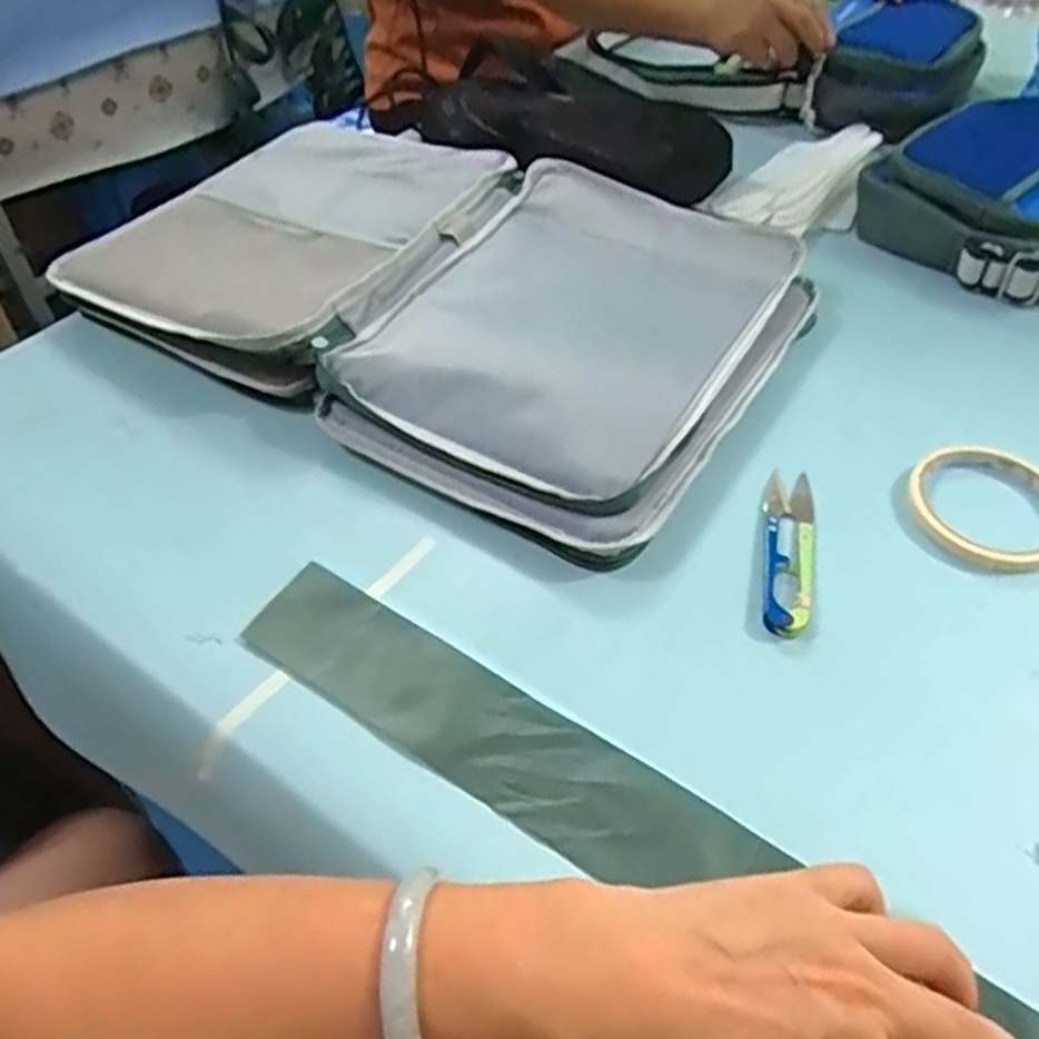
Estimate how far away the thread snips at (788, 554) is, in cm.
46.9
